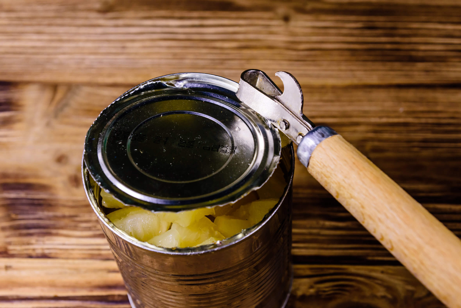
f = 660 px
open gripper how much for the metal blade of can opener? 20mm
Longest visible extent of the can lid at (x=180, y=145)? 77mm
Let me know the depth of the yellow fruit piece at (x=138, y=222). 262mm
Estimate how far the yellow fruit piece at (x=138, y=222) lies from the can lid at (x=180, y=145) in the physical scene. 35mm
